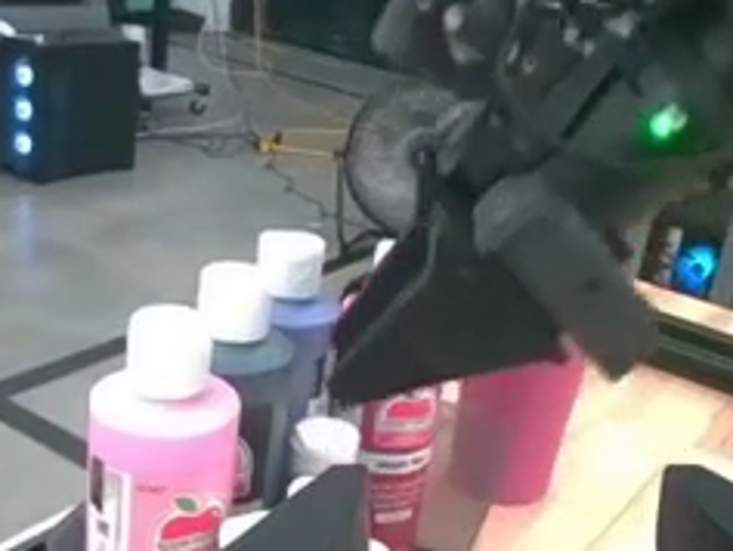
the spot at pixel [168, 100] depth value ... 4.483 m
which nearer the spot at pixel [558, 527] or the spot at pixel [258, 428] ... the spot at pixel [258, 428]
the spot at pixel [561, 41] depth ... 0.294 m
